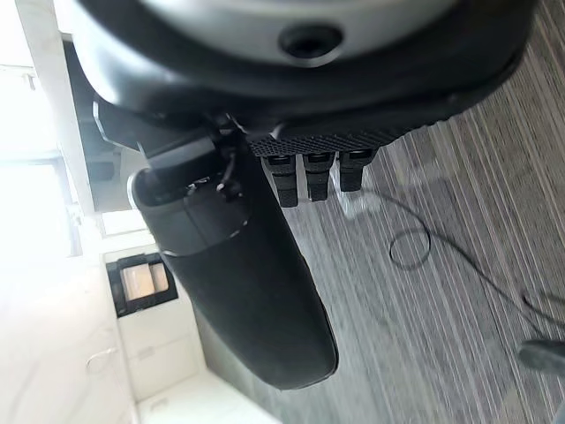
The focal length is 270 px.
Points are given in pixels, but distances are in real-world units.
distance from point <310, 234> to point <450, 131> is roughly 66.5cm
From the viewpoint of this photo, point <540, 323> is 59.6cm away.
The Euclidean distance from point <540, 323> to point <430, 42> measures 83.3cm.
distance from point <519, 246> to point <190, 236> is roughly 78.7cm
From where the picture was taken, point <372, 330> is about 99.6cm away.
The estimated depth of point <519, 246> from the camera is 60.5cm.
